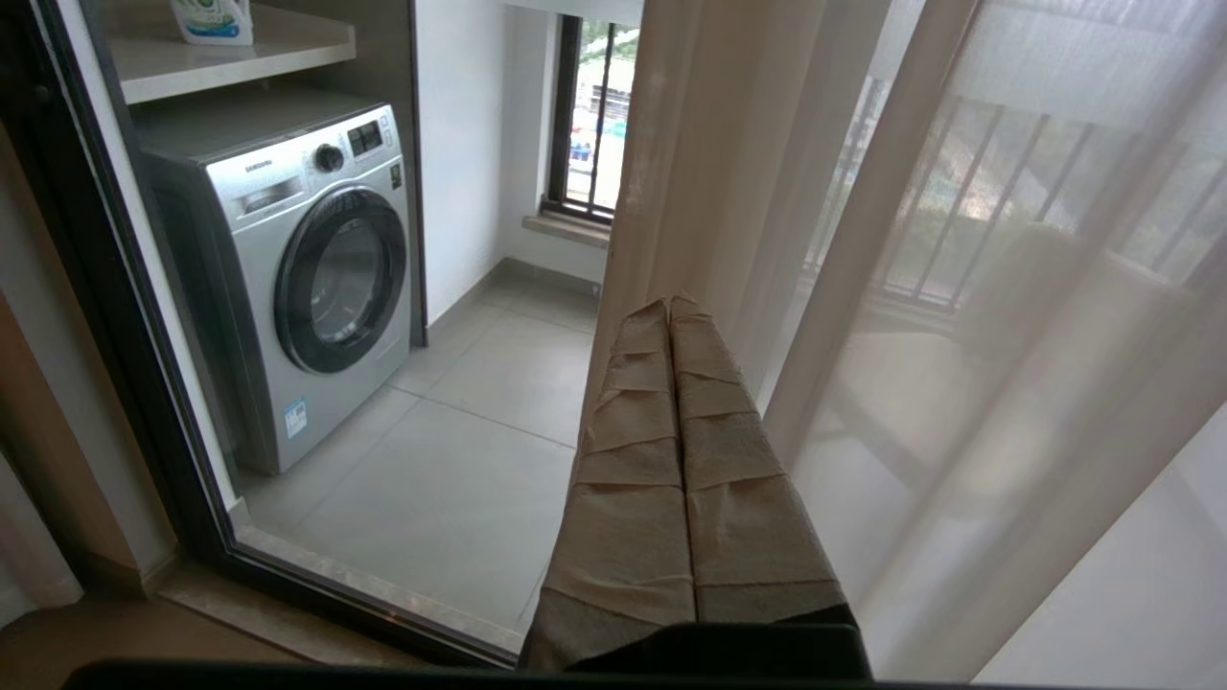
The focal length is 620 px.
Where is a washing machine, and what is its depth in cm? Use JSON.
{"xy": [274, 164], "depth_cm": 122.6}
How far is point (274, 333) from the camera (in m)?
1.324
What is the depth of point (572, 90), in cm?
214.5
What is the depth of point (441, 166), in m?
1.823
